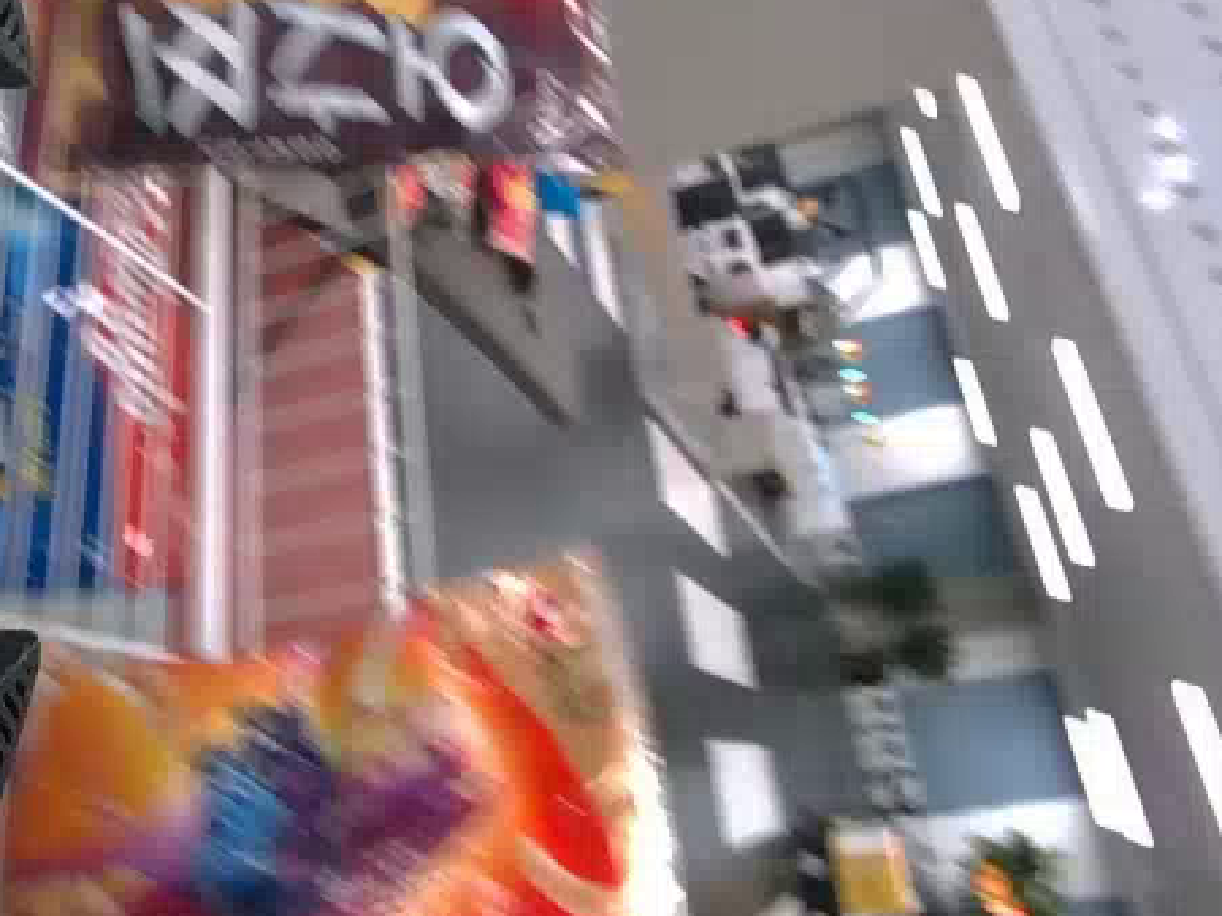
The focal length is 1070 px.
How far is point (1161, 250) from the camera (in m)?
0.335
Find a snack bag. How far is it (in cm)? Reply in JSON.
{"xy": [218, 33], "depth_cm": 42.3}
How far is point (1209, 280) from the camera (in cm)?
32.6
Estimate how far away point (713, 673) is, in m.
5.916
